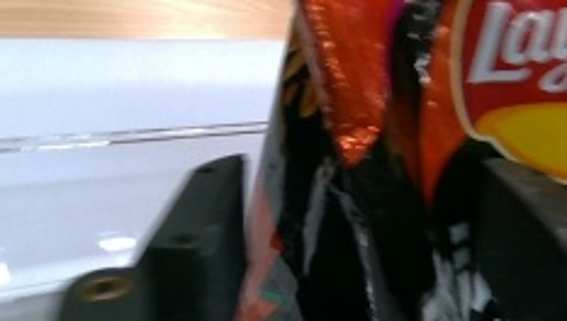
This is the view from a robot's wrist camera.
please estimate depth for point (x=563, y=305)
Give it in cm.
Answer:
7.2 cm
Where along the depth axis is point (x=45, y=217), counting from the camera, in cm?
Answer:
23.3 cm
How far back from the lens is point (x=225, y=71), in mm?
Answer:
335 mm
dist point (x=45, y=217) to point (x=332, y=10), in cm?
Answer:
19.0 cm
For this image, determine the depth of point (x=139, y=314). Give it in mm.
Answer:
66 mm
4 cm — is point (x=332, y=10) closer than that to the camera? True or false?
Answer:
false
